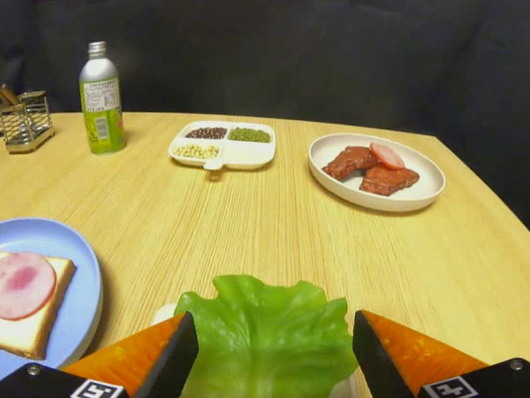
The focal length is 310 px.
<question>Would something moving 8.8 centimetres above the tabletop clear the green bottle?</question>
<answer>no</answer>
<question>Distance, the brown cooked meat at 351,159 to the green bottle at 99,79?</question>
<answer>38.7 centimetres</answer>
